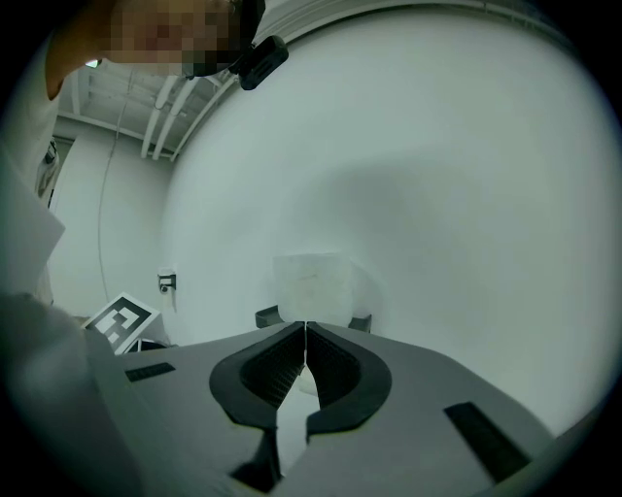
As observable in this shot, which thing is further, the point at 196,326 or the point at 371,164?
the point at 196,326

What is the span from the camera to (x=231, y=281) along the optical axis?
0.394 metres

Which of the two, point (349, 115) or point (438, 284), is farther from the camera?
point (349, 115)

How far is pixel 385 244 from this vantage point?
0.704ft

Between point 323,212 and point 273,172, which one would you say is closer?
point 323,212

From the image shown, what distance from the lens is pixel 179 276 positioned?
2.275ft

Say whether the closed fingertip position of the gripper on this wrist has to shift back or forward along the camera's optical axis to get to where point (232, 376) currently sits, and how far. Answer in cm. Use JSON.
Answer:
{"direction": "back", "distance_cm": 6.2}

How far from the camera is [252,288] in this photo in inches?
13.65

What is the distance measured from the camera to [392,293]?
202 millimetres

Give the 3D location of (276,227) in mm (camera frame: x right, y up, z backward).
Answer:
(-77, 46, -325)

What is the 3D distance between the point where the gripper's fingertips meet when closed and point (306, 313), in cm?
7.5

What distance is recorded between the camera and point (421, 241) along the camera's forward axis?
18.8 centimetres

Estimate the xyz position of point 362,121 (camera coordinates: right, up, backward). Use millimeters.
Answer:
(111, 268, -244)

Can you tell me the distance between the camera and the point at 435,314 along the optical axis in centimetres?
16.5

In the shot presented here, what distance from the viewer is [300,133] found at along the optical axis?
1.056 feet

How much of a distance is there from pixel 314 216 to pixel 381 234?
128mm

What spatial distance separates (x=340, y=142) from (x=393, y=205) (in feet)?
0.581

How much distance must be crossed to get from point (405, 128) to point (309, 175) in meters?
0.216

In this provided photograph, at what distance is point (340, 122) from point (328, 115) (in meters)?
0.055

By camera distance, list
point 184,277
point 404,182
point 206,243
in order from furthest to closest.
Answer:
point 184,277, point 206,243, point 404,182

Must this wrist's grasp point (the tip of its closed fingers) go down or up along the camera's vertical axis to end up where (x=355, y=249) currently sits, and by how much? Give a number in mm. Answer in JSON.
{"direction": "up", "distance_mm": 50}

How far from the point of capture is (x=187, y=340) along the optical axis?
621mm

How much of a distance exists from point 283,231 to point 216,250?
305 mm

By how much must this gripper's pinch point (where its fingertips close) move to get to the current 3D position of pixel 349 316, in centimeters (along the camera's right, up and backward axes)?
(6.2, -4.4, -8.4)

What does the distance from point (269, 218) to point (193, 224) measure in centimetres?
54.8

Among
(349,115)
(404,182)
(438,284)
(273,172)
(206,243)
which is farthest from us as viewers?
(206,243)

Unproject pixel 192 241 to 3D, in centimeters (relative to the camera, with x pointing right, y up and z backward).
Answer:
(-56.1, 3.2, -59.2)
